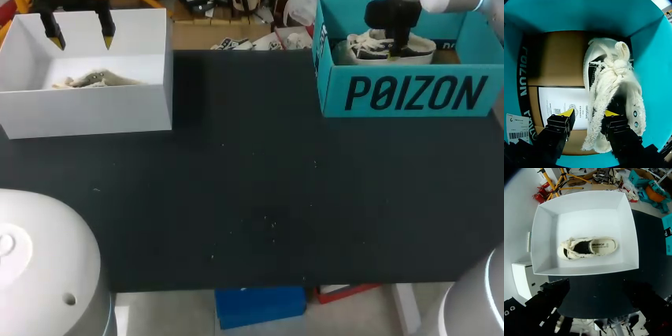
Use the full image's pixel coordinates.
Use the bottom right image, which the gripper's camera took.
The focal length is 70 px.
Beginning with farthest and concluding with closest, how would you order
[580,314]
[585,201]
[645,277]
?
[580,314], [645,277], [585,201]

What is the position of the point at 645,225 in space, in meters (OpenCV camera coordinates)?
(0.335, -0.162, 0.317)

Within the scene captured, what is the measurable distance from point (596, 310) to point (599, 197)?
585mm

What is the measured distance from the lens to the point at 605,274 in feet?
1.098

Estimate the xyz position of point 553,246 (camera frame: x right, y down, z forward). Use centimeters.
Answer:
(-18.5, -2.9, 36.1)

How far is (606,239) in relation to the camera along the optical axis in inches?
12.13

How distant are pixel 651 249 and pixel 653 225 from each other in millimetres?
164

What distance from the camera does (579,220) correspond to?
0.350 meters

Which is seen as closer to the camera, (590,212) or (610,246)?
(610,246)

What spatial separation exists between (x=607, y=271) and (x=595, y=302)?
0.247 meters

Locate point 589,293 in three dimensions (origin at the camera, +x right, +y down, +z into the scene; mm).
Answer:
(4, 216, 340)

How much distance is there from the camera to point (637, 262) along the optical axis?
0.626 ft

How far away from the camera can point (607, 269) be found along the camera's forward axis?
24.0 centimetres

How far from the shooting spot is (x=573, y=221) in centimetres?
35.3

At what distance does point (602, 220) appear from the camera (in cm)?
33.9

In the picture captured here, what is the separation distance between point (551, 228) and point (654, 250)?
610 mm

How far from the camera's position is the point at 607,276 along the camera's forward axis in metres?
0.334

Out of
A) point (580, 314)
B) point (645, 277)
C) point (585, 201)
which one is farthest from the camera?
point (580, 314)

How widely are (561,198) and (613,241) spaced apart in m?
0.290

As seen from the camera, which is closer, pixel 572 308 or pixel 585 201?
pixel 585 201

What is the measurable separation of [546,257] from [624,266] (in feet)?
1.152

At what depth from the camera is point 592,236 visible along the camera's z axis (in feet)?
1.125
